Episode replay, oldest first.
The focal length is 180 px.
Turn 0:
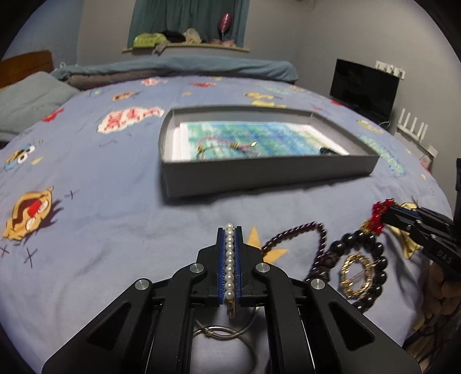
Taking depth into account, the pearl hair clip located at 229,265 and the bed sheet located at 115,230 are 10 cm apart.
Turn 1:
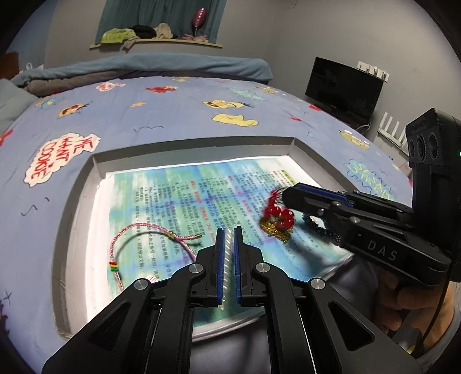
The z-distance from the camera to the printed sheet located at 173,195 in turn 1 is 18 cm.
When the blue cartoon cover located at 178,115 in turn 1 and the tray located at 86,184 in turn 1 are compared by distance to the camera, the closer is the tray.
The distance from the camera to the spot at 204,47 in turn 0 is 169 cm.
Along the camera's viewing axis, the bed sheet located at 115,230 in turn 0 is 12 cm out.
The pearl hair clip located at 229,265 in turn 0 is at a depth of 8 cm.
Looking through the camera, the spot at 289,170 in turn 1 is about 25 cm away.
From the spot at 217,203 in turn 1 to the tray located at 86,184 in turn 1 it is 14 cm.
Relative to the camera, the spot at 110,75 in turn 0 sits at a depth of 72 cm.
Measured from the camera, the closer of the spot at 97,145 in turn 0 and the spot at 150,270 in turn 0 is the spot at 150,270 in turn 0.
